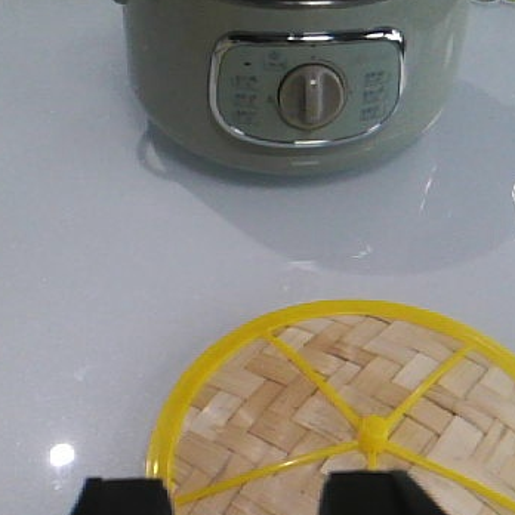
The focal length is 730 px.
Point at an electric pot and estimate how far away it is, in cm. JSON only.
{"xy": [308, 79], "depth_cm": 43.5}
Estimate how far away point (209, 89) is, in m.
0.46
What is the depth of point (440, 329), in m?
0.41
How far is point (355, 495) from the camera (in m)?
0.10
